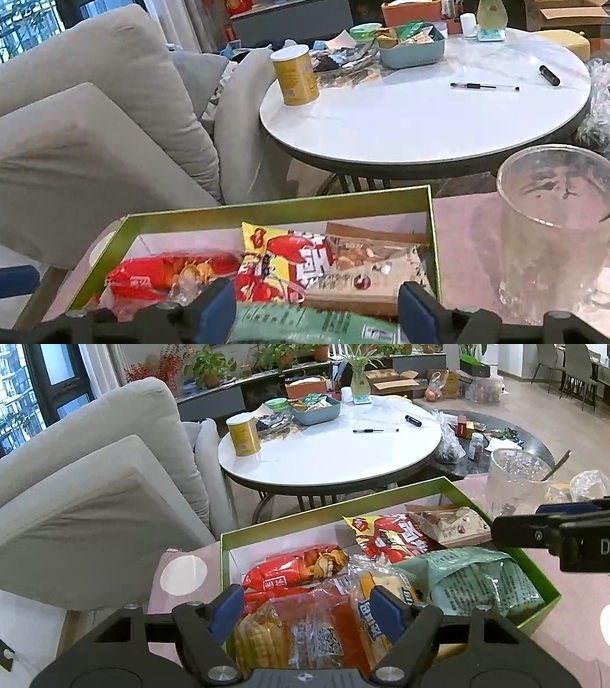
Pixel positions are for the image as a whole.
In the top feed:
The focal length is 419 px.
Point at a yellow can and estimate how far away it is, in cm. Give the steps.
Position in the image: (296, 75)
Opposite edges: (276, 78), (312, 68)
Apparent span = sqrt((312 - 276)^2 + (78 - 68)^2) = 37 px
True span: about 8.1 cm
Distance from the camera = focal length * true span / apparent span = 419 * 8.1 / 37 = 91.7 cm
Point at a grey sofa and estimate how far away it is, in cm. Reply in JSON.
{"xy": [60, 140], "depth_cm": 43.3}
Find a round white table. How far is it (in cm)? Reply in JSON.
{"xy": [425, 112], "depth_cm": 74.0}
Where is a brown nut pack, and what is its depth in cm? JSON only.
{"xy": [369, 269], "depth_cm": 24.2}
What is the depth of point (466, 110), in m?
0.713
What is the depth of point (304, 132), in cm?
79.3
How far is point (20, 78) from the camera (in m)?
0.489
